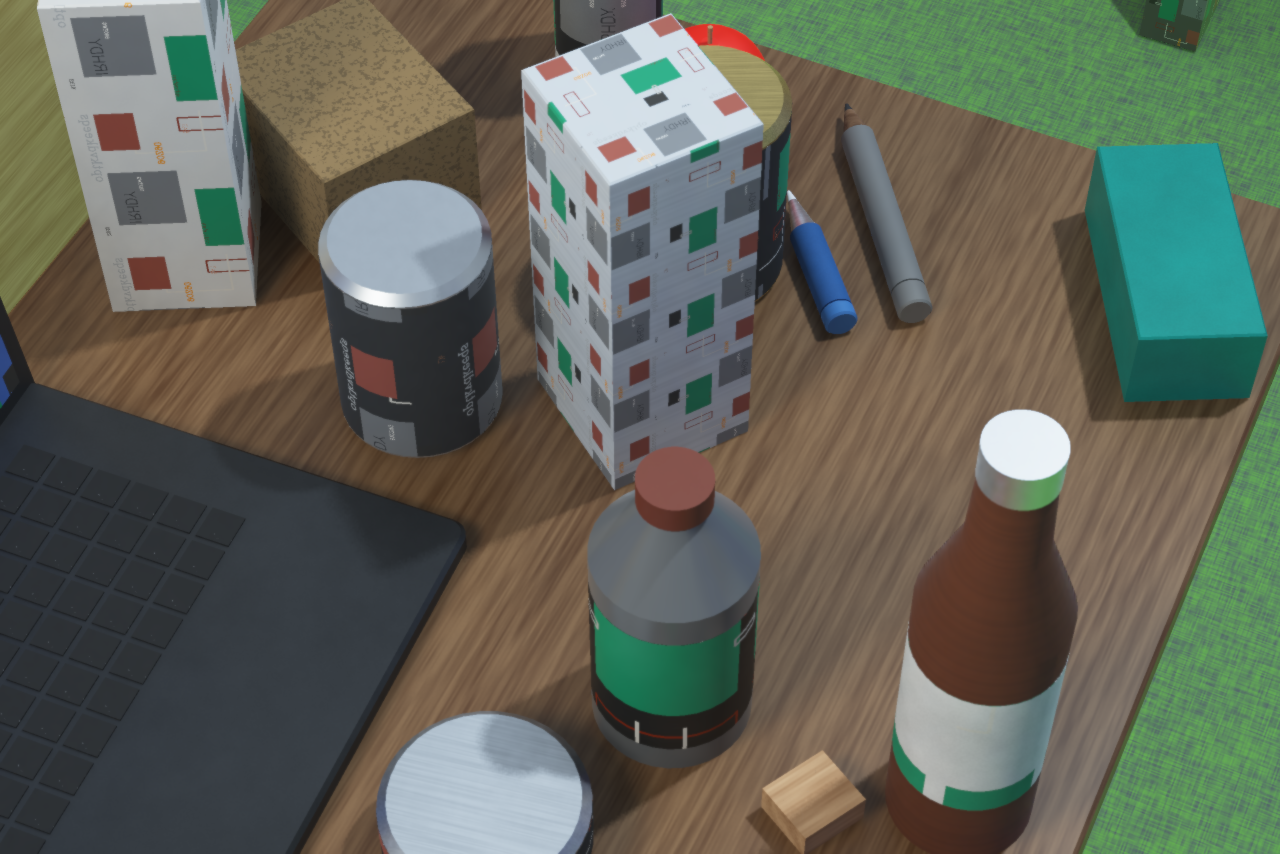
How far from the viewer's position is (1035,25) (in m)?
2.696

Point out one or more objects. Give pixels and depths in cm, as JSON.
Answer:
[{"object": "bottle", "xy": [673, 614], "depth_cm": 94.9}]

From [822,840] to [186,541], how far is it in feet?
1.002

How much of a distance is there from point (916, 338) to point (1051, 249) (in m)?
0.089

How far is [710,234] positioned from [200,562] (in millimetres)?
264

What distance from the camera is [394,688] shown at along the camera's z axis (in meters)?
1.057

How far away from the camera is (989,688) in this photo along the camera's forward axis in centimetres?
90.7

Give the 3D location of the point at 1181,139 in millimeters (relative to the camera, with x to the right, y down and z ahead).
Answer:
(558, -296, 2588)

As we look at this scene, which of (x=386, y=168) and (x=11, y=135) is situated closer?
(x=386, y=168)

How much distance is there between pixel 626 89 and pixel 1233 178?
167.1 centimetres

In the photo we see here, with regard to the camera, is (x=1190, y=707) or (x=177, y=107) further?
(x=1190, y=707)

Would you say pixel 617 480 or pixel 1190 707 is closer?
pixel 617 480

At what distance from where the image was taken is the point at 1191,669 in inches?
85.94

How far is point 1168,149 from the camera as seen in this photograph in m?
1.191

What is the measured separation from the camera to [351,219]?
107.5 cm

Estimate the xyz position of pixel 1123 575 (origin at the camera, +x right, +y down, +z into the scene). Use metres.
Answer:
(0.210, 0.065, 1.093)

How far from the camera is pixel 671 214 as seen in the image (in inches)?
39.43

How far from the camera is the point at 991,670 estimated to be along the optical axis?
898 mm
